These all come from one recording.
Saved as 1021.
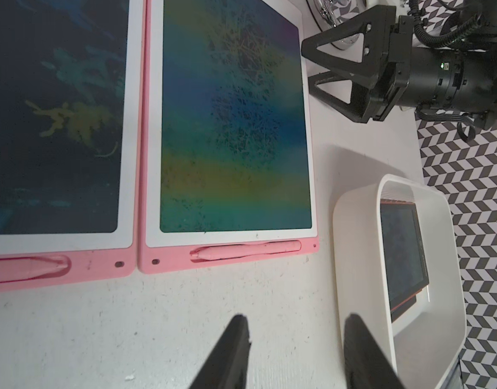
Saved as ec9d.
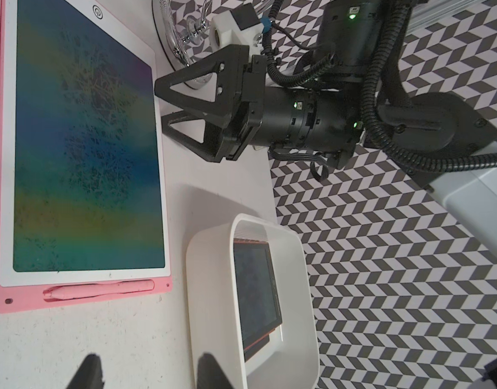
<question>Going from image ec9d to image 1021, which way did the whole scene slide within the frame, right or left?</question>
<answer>right</answer>
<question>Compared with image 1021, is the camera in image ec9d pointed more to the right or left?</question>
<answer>right</answer>
